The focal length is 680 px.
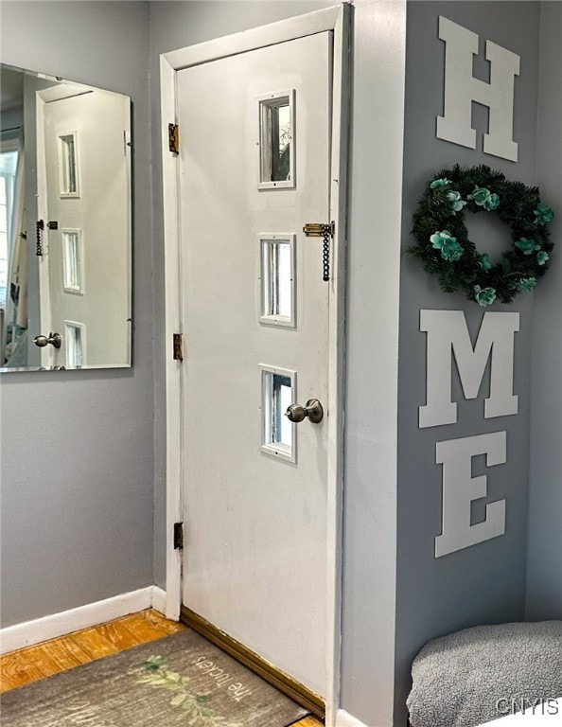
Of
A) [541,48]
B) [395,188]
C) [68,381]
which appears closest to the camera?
[395,188]

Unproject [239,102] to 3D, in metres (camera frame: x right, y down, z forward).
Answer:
(-0.13, -0.82, 2.13)

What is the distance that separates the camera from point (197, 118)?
2.31 metres

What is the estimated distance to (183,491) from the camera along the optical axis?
253 cm

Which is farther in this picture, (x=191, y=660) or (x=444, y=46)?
(x=191, y=660)

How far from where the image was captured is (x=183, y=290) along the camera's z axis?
2.45 m

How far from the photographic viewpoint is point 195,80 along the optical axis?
2299 millimetres

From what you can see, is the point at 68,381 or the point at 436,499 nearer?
the point at 436,499

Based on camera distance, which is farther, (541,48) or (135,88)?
(135,88)

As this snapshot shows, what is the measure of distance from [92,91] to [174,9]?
406 millimetres

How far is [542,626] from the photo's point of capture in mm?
1897

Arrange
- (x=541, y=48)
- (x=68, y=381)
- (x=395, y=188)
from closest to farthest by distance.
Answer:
1. (x=395, y=188)
2. (x=541, y=48)
3. (x=68, y=381)

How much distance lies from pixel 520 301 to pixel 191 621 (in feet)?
5.37

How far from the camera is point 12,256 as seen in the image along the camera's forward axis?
89.1 inches

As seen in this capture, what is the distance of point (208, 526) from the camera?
242cm

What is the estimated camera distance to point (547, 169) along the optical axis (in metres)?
2.05

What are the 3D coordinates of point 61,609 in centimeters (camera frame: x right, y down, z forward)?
(-80, 90, 247)

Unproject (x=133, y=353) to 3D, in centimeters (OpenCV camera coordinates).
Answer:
(-56, -4, 259)

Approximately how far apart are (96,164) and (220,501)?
1275 millimetres

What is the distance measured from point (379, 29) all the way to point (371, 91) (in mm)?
147

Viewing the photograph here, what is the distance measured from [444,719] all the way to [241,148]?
5.60 ft

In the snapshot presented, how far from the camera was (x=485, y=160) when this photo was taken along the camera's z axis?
191 cm

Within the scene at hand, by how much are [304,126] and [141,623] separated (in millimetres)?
1884
